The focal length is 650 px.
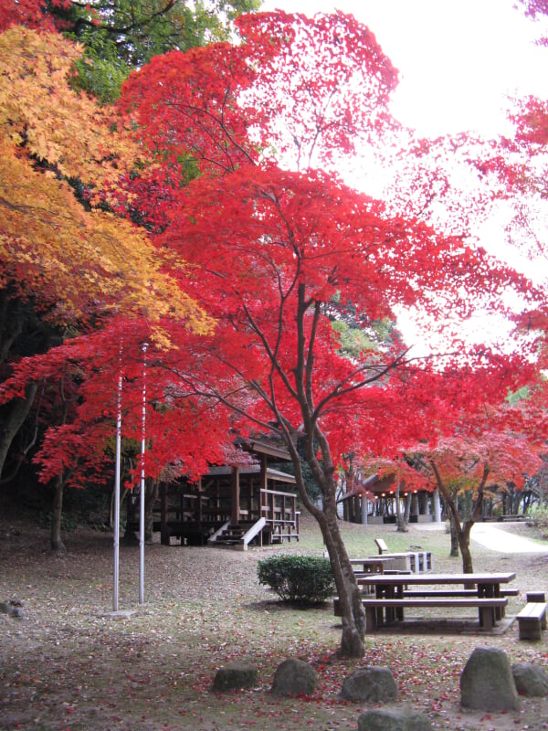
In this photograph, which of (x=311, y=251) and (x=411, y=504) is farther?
(x=411, y=504)

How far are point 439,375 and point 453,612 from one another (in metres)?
5.80

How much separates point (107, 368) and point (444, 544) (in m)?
22.6

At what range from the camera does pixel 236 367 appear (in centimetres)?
766

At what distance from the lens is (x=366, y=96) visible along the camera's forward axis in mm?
6887

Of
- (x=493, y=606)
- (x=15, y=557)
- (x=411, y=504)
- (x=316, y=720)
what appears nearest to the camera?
(x=316, y=720)

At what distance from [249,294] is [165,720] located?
436 cm

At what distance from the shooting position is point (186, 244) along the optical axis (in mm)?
6426

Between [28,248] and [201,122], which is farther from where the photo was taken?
[28,248]

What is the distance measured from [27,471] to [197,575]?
9.18m

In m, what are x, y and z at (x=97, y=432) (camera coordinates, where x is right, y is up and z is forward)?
(-2.30, -0.87, 8.45)

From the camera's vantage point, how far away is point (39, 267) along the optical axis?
324 inches

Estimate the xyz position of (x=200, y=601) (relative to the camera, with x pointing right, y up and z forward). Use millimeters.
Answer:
(-1415, -4543, 12484)

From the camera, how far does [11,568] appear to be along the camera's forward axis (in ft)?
46.3

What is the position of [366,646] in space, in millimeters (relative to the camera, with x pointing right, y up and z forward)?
(1146, -3473, 8023)

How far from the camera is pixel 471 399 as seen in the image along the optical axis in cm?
702

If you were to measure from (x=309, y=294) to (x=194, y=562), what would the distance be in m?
11.0

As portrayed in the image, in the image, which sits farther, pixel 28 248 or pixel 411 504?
pixel 411 504

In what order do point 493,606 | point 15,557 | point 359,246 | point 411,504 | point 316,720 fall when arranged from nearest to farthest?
point 316,720 < point 359,246 < point 493,606 < point 15,557 < point 411,504

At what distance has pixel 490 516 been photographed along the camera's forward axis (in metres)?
45.7

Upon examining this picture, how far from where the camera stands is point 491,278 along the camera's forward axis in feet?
22.1

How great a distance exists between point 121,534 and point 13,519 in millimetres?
4401

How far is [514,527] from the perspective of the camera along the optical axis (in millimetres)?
35156
